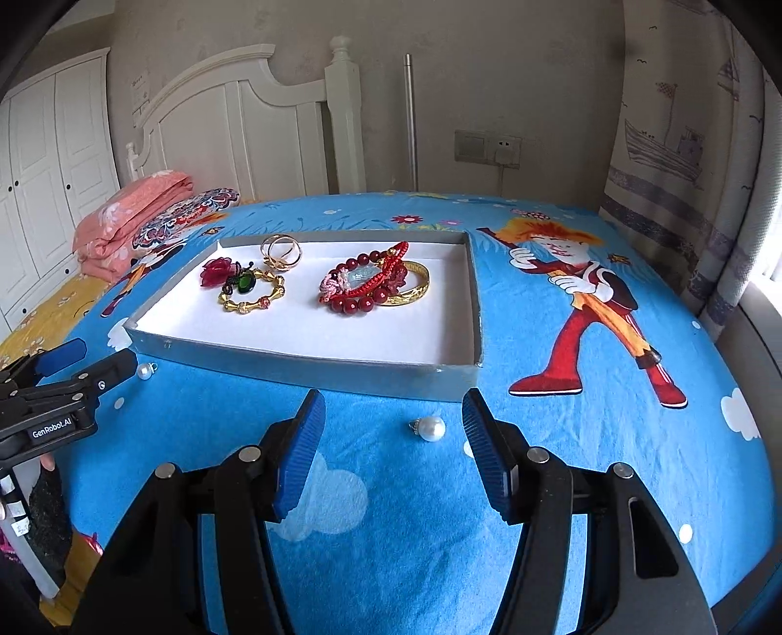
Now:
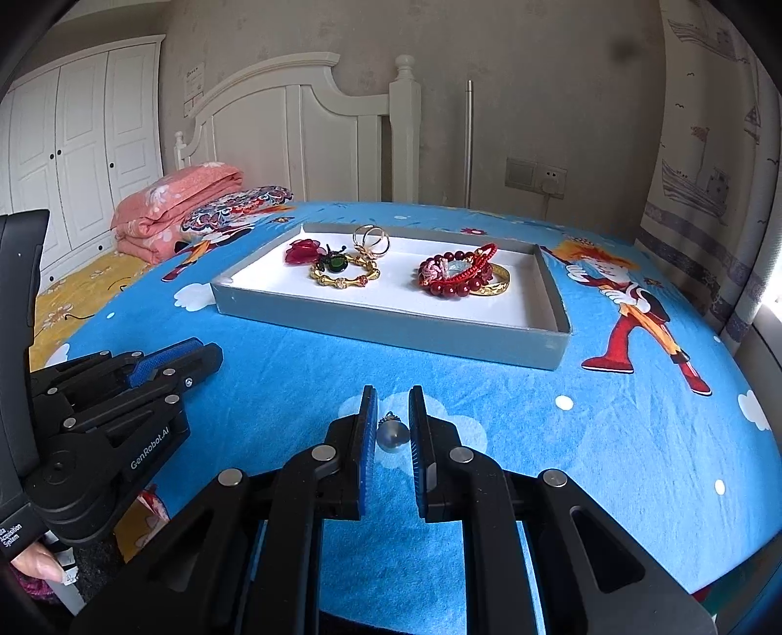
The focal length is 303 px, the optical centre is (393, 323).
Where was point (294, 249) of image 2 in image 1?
[207, 272]
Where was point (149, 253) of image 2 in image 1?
[109, 273]
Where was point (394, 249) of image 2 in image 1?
[308, 256]
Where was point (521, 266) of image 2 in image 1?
[450, 260]
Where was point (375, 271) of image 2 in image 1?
[279, 289]
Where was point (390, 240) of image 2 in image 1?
[302, 247]
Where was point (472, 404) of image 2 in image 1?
[356, 456]
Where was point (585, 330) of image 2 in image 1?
[522, 339]
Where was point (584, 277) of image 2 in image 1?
[532, 263]
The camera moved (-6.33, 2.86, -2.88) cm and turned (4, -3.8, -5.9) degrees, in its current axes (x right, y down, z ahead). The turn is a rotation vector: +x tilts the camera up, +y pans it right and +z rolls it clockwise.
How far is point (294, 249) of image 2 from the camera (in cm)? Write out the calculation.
Same point in image 1: (207, 272)
Lens distortion: too large to triangulate
Depth by eye ≈ 31.8 cm
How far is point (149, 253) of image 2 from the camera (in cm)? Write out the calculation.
Same point in image 1: (109, 273)
Lens distortion: too large to triangulate
Depth by eye ≈ 85.3 cm
